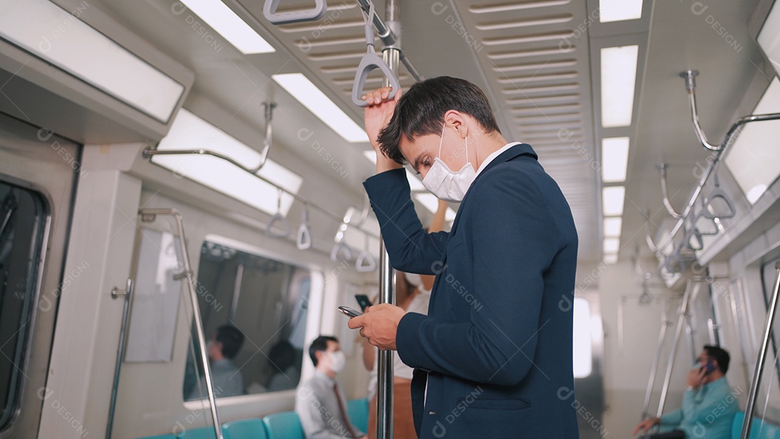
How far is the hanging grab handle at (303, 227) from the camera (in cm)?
371.1
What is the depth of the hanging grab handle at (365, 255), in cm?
432.0
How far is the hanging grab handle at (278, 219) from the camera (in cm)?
363.1
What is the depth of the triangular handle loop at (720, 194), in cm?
308.8
